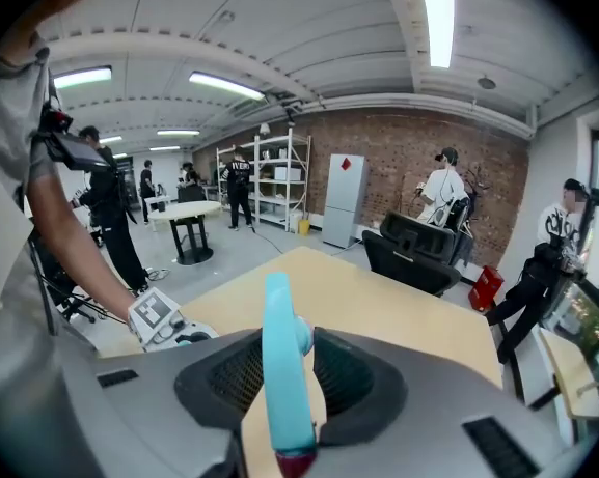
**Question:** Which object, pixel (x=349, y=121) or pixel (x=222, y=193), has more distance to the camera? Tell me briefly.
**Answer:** It's pixel (x=222, y=193).

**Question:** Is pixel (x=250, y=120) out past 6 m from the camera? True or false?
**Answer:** False

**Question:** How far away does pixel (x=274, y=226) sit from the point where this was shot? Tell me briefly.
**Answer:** I'd say 3.65 m.

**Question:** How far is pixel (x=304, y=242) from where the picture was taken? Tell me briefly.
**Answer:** Approximately 2.98 m.

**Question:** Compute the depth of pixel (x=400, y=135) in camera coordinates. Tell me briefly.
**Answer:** 2.14 m from the camera.

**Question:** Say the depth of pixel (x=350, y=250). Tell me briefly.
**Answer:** That's 2.76 m.

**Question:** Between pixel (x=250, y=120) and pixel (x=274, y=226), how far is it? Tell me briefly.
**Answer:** Approximately 2.97 m.

